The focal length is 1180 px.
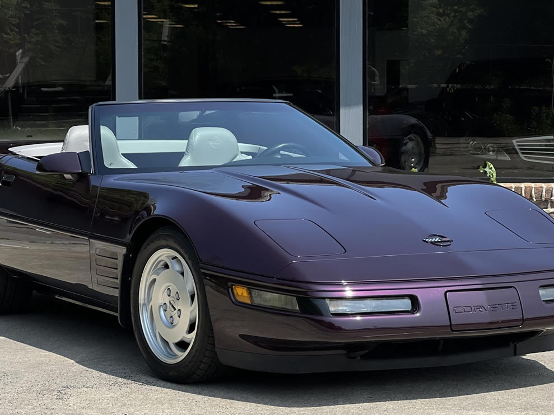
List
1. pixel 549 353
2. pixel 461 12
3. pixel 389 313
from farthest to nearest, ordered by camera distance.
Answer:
pixel 461 12 → pixel 549 353 → pixel 389 313

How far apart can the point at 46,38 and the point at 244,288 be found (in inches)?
317

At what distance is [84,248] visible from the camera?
19.4 feet

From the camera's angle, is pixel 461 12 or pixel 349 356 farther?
pixel 461 12

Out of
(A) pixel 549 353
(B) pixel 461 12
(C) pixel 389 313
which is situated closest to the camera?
(C) pixel 389 313

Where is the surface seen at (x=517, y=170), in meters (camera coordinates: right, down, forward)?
(2.43, -0.37, 11.93)

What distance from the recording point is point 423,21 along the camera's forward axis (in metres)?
12.0

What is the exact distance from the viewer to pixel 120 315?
18.4 ft

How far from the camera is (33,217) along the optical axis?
6.40 meters

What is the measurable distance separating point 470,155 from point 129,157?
6.46m

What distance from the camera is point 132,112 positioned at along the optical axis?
21.1 ft

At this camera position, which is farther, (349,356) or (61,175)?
(61,175)

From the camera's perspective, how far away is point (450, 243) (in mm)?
5032

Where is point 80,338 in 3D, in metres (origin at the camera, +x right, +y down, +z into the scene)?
(-1.07, 0.72, 6.43)

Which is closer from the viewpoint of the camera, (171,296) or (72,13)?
(171,296)

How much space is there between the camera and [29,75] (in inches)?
484

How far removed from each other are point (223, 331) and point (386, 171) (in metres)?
1.62

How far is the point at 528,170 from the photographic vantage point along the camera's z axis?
11.9m

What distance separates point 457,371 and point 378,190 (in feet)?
3.01

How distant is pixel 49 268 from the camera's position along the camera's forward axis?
6.29m

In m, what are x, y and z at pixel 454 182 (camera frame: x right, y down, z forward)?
(0.87, -0.13, 5.82)

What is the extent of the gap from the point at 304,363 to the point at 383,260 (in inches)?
21.1

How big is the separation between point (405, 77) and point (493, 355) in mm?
7177
